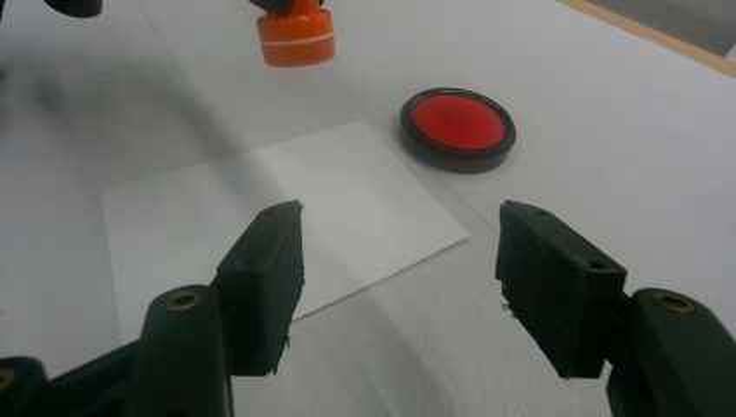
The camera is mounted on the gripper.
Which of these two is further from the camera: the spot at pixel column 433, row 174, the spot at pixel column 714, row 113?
the spot at pixel column 714, row 113

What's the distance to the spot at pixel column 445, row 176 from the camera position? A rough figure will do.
0.21 m

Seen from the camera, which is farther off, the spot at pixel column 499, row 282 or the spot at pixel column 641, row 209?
the spot at pixel column 641, row 209

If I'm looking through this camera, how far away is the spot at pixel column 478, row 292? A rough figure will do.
0.16 m

